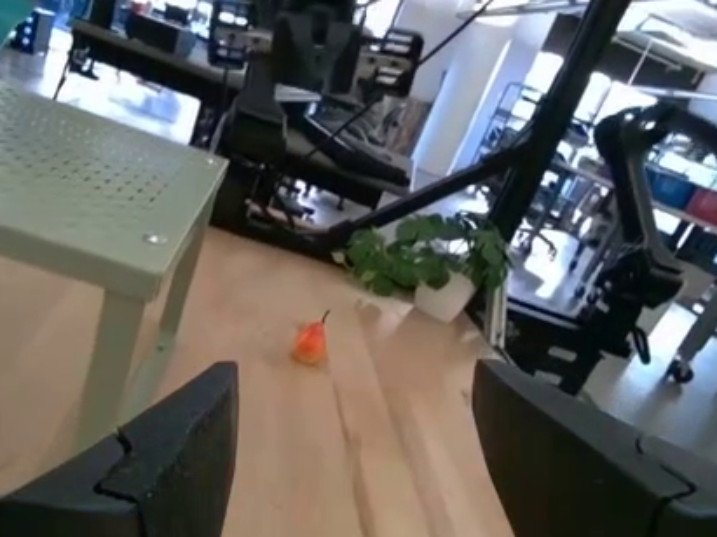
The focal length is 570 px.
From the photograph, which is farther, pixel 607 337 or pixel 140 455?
pixel 607 337

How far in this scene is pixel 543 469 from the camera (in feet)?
0.271

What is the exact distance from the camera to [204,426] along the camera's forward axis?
0.258 ft

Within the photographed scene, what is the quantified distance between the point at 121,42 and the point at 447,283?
88.6 cm

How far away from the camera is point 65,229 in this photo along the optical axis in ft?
0.631

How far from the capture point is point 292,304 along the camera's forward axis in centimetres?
59.7

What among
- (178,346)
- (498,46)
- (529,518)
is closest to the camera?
(529,518)

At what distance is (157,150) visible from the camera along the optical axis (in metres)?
0.347

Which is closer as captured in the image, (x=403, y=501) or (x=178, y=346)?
(x=403, y=501)

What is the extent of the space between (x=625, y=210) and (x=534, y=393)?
35.03 inches

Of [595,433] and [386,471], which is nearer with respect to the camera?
[595,433]

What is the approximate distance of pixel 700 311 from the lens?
421.0 cm

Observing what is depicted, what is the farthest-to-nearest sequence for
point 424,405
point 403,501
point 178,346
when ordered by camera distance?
point 424,405, point 178,346, point 403,501

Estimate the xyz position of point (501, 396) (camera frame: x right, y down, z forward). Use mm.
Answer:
(23, 21, 95)

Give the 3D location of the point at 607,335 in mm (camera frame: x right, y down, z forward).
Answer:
(378, 103, 901)

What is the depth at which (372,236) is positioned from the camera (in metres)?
0.743

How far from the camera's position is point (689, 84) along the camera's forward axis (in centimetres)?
482.5

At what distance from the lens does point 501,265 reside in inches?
27.12

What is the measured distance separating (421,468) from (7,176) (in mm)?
331

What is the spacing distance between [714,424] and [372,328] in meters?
3.615

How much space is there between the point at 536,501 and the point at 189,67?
1.199 metres

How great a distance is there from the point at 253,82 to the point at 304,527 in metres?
0.541

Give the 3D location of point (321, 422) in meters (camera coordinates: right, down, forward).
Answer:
(-0.028, 0.116, 0.421)
